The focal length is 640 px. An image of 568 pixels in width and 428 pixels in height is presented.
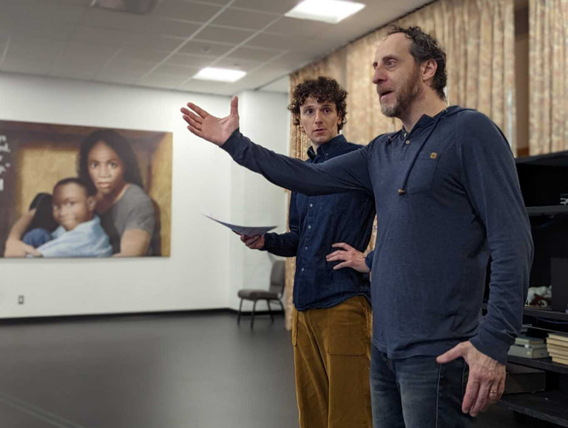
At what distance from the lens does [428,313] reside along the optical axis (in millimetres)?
1536

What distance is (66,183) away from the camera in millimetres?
8927

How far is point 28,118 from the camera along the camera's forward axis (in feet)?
28.9

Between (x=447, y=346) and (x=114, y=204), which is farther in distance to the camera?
(x=114, y=204)

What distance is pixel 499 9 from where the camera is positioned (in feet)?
17.4

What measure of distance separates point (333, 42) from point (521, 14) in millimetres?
2026

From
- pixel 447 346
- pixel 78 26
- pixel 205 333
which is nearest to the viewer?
pixel 447 346

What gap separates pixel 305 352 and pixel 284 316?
287 inches

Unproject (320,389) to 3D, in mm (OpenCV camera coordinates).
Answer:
(131, 631, 2314)

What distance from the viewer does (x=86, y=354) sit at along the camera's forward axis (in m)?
6.44

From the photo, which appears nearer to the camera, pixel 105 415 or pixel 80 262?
pixel 105 415

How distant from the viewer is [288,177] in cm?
180

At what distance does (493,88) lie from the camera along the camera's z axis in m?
5.32

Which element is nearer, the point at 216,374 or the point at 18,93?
the point at 216,374

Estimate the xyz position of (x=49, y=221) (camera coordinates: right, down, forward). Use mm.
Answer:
(-3221, 101, 8809)

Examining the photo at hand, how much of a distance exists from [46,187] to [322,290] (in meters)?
7.42

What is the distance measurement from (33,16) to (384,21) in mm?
3524

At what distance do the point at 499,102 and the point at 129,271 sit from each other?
596cm

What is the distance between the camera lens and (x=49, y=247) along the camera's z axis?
8799 millimetres

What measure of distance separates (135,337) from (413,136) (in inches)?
252

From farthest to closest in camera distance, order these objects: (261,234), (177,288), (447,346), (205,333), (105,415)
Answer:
(177,288) > (205,333) > (105,415) > (261,234) > (447,346)

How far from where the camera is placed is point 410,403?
60.5 inches

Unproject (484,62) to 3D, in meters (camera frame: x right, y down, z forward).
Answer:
(1.70, -1.29, 5.45)
